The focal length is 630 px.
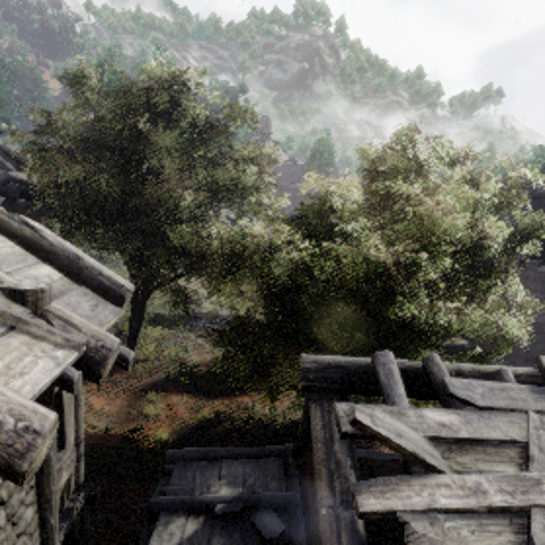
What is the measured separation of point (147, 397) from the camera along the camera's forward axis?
66.2 ft

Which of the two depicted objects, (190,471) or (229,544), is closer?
(229,544)

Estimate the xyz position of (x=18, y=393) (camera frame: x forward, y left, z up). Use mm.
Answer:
(4644, 1844, -913)

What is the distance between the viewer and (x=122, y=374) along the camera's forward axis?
21.8 meters

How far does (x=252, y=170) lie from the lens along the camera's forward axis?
63.0ft

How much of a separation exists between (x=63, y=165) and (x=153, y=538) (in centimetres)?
1236

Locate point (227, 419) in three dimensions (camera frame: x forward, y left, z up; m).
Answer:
(19.00, 1.38, -4.58)

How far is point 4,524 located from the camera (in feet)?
19.7

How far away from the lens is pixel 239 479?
34.4 feet

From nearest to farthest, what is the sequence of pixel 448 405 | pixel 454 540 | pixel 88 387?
pixel 454 540, pixel 448 405, pixel 88 387

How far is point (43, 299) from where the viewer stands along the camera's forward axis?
6919mm

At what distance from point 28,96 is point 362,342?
2260 inches

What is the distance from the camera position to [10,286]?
6.83 meters

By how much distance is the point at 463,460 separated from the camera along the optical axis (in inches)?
216

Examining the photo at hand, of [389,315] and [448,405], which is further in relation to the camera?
[389,315]

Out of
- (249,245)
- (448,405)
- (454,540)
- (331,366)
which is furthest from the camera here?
(249,245)

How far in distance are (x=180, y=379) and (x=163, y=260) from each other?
4.58m

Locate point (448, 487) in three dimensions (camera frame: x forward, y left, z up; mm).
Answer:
(5125, -1543, -1879)

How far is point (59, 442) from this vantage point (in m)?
8.55

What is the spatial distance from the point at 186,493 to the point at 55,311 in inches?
183

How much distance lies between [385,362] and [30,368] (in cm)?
337

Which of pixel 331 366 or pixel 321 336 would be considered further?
pixel 321 336

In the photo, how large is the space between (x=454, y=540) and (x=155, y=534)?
536 centimetres
